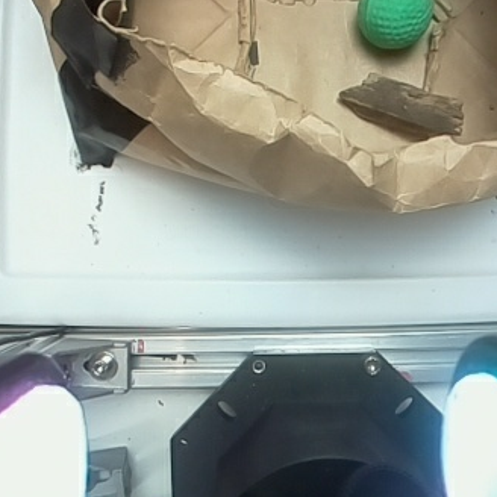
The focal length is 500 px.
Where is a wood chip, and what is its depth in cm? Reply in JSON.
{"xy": [402, 106], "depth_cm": 27.2}
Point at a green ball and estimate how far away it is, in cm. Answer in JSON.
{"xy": [396, 9], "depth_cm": 25.9}
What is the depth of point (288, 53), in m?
0.287
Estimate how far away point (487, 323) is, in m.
0.280
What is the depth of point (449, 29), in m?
0.285
